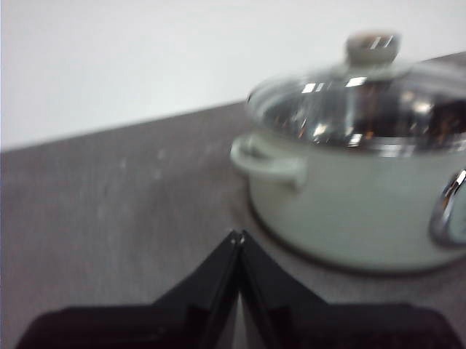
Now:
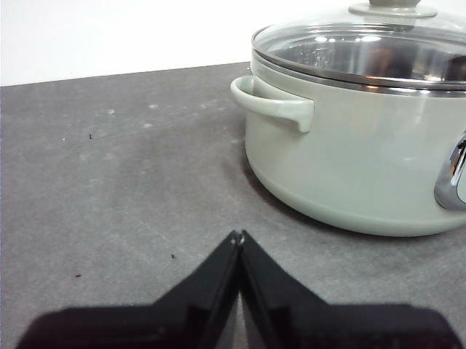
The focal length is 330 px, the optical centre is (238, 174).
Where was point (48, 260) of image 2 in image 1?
hidden
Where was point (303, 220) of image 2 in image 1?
[311, 261]
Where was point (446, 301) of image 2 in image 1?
hidden
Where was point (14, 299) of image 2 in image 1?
out of view
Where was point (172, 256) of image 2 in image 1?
hidden
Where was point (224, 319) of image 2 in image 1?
on the gripper
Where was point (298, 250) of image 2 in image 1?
hidden
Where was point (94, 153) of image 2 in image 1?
[109, 206]
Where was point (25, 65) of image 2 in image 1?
[40, 124]
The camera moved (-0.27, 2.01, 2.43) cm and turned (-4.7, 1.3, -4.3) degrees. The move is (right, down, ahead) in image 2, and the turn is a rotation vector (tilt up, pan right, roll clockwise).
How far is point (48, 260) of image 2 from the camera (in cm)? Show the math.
Same point in image 1: hidden, so can't triangulate
Depth: about 26.9 cm
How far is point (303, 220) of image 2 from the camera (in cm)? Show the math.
Same point in image 1: (311, 261)
Lens distortion: small
Without the rotation = (311, 261) rotated by (4.7, -1.3, 4.3) degrees = (296, 237)
Disparity in y = 237 - 220 = 17 px
Pixels from centre = 237 - 174 = 63 px
Depth = (focal length * move down - pixels from centre * move ahead) / disparity = (330 * 2.01 - 63 * 2.43) / 17 = (663.3 - 153.09) / 17 = 510.21 / 17 = 30.0 cm
